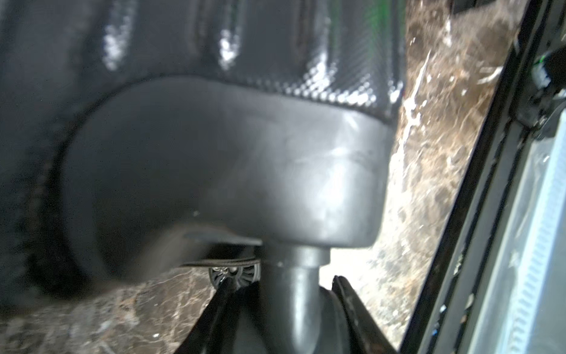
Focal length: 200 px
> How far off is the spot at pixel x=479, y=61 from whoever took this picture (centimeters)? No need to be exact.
Approx. 33 cm
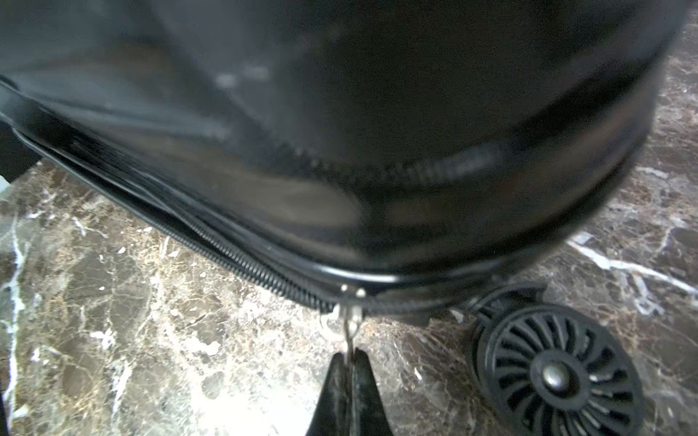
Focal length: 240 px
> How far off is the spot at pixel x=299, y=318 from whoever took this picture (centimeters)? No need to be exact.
Approx. 17 cm
